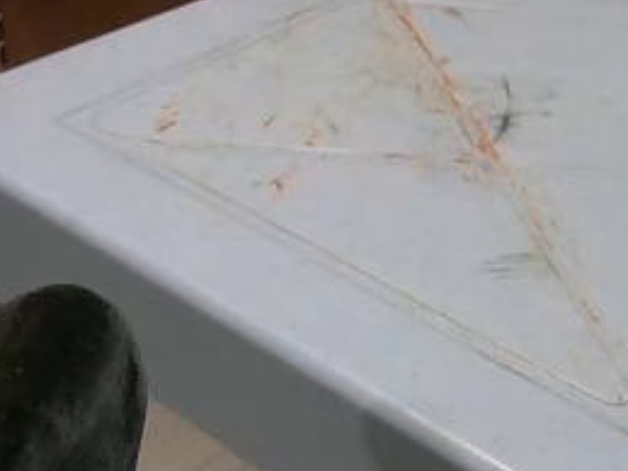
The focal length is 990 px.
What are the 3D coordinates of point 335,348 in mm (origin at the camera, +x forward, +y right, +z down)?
(204, 5, 24)

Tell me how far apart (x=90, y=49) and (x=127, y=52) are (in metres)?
0.011

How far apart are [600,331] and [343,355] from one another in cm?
6.1

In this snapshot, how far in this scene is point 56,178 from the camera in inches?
9.65

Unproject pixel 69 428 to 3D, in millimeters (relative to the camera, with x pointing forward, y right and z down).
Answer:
(78, -19, 15)

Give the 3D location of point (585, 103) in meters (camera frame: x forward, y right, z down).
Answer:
(0.313, 0.087, -0.042)

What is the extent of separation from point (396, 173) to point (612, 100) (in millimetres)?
96

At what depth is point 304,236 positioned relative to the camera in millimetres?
236

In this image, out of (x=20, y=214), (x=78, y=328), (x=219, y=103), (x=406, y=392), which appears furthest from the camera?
(x=219, y=103)

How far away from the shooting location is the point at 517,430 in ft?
0.623

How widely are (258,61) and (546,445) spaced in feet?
0.539

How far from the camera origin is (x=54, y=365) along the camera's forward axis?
0.084 meters

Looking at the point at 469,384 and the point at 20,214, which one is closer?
the point at 469,384

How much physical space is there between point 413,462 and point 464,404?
0.016 meters

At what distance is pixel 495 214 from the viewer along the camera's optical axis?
25.4cm

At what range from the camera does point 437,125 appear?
11.38 inches

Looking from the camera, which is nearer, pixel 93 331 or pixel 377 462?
pixel 93 331

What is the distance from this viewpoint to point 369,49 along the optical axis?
32.5 cm

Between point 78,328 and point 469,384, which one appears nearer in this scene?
point 78,328

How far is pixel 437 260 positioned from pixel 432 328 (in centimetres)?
2.5

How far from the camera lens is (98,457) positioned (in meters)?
0.086

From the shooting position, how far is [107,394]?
89mm

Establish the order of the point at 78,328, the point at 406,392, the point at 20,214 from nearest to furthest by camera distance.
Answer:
the point at 78,328 < the point at 406,392 < the point at 20,214
